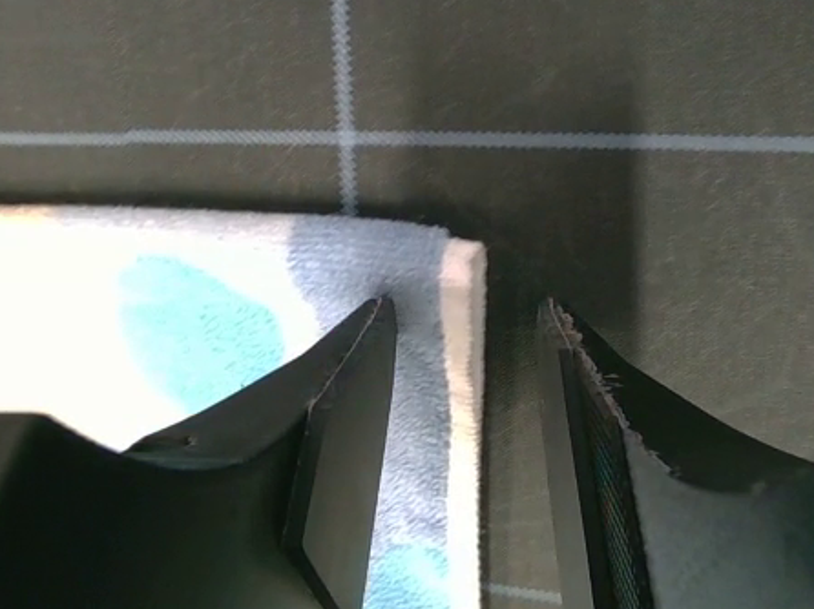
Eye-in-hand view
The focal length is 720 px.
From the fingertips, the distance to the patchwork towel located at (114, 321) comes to 0.09 metres.
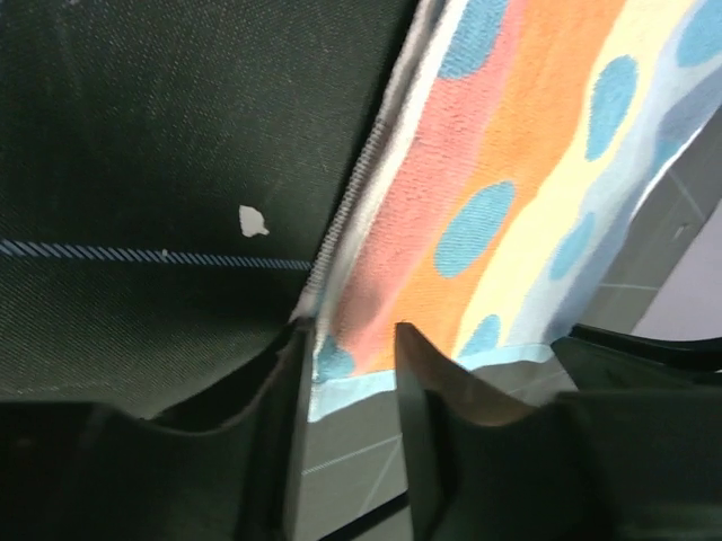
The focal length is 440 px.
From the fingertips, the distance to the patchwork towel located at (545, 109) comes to 0.11 metres.
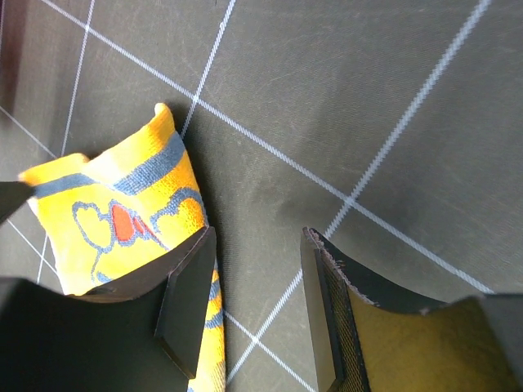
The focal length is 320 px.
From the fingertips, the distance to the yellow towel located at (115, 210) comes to 0.13 metres.
